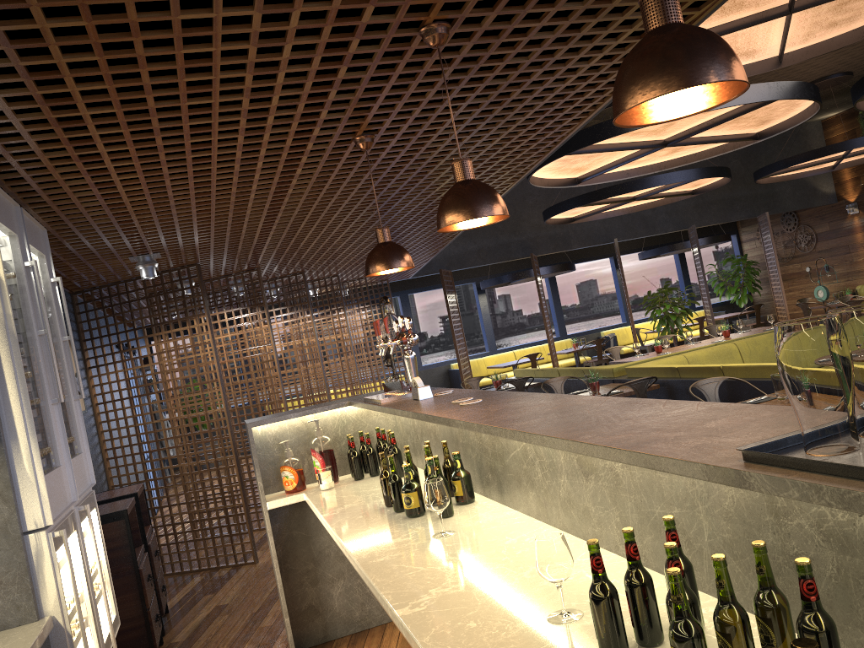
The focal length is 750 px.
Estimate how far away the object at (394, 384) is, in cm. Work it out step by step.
Edge pixels: (382, 389), (410, 385)
Real span ≈ 16.0 cm
Apparent span = sqrt((410 - 382)^2 + (389 - 385)^2) = 28 px
Depth = focal length * real span / apparent span = 750 * 16.0 / 28 = 428.6 cm
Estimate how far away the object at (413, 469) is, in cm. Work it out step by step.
Edge pixels: (404, 446), (420, 488)
Real span ≈ 21.5 cm
Apparent span = sqrt((420 - 404)^2 + (488 - 446)^2) = 45 px
Depth = focal length * real span / apparent span = 750 * 21.5 / 45 = 358.3 cm
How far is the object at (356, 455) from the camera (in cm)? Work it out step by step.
Edge pixels: (349, 434), (359, 480)
Real span ≈ 27.1 cm
Apparent span = sqrt((359 - 349)^2 + (480 - 434)^2) = 47 px
Depth = focal length * real span / apparent span = 750 * 27.1 / 47 = 432.4 cm
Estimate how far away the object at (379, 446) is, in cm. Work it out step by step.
Edge pixels: (378, 427), (380, 466)
Real span ≈ 23.5 cm
Apparent span = sqrt((380 - 378)^2 + (466 - 427)^2) = 39 px
Depth = focal length * real span / apparent span = 750 * 23.5 / 39 = 451.9 cm
